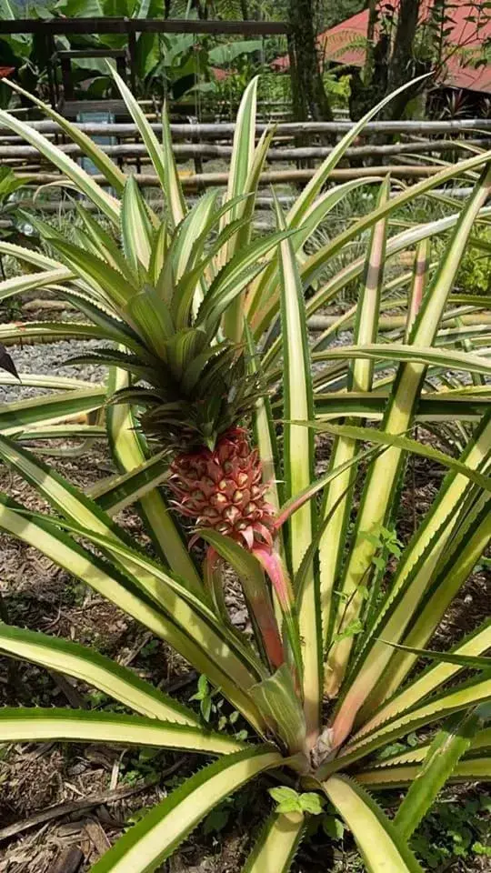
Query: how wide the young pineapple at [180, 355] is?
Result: 22.0 centimeters
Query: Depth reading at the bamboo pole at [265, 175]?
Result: 324.3 centimeters
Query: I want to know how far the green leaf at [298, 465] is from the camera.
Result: 108.7 centimeters
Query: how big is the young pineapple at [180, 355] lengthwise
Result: 35.5 centimeters
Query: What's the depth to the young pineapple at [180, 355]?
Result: 89.7 centimeters
